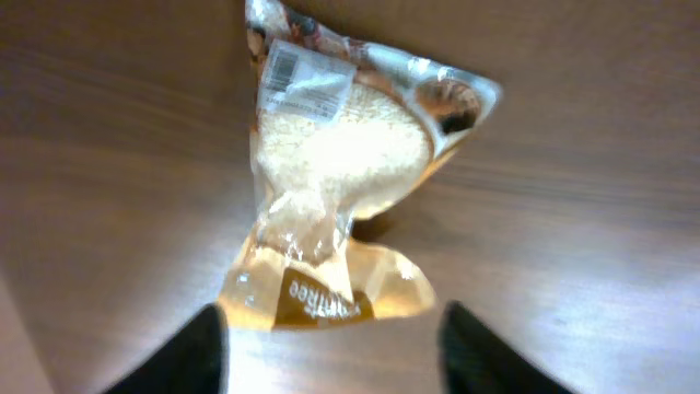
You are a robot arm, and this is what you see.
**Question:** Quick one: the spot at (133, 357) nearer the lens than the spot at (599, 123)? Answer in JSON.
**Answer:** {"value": false}

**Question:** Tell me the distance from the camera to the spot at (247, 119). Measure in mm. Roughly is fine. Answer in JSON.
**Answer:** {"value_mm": 242}

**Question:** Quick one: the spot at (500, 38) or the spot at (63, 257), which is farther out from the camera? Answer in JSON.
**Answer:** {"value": "spot at (63, 257)"}

